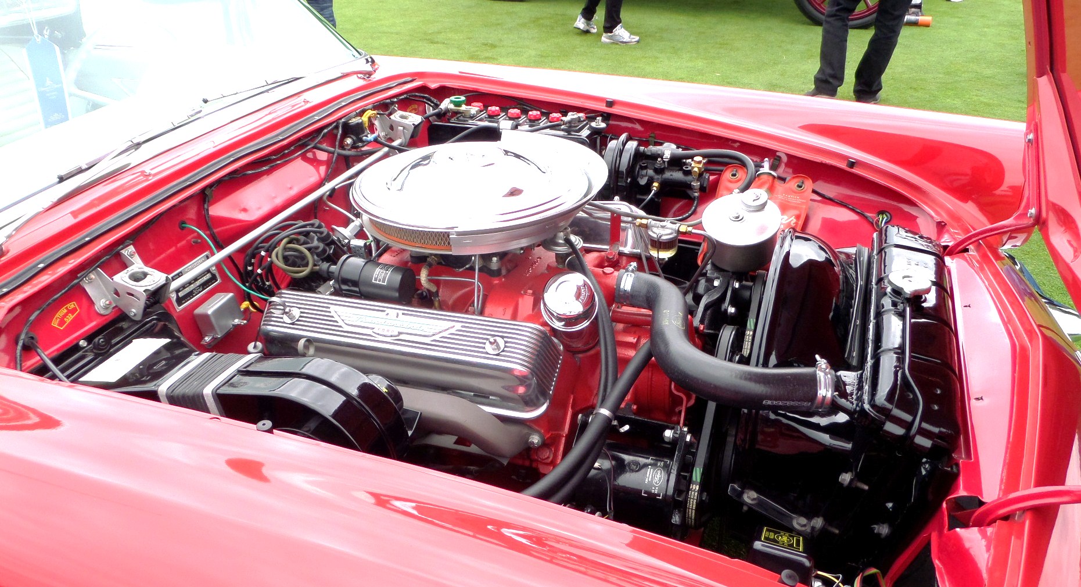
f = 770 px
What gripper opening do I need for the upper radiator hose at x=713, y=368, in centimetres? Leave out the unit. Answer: 6
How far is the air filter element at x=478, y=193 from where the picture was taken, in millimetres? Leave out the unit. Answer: 1286
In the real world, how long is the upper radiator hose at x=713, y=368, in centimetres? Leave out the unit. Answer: 32
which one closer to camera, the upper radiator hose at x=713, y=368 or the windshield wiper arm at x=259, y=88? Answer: upper radiator hose
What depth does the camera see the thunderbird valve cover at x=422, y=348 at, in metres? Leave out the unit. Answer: 1.20
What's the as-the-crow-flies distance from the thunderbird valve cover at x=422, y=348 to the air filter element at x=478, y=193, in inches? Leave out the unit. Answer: 11
